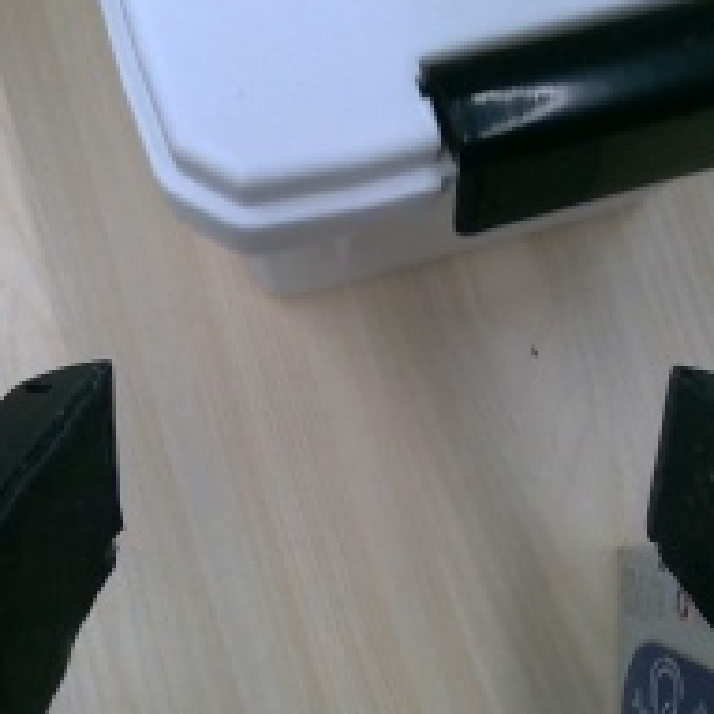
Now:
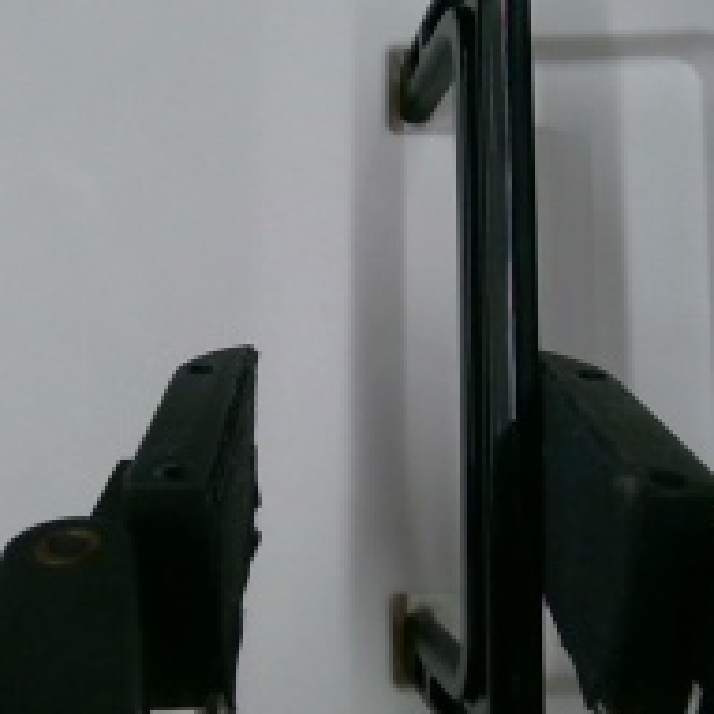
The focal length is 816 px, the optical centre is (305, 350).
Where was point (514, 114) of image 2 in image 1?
out of view
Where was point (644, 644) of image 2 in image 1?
on the gripper
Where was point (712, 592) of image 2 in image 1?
on the gripper
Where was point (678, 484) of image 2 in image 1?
on the gripper
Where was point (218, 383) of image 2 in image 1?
on the gripper
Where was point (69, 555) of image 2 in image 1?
on the gripper
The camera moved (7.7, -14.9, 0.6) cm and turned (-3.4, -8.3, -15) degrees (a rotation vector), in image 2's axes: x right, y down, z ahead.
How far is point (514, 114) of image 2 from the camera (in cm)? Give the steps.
Match in image 1: out of view, so can't triangulate
Depth by eye ≈ 9.5 cm
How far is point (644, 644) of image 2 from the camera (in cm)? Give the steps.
Match in image 1: it moves with the camera, so can't triangulate
Depth by eye ≈ 7.5 cm
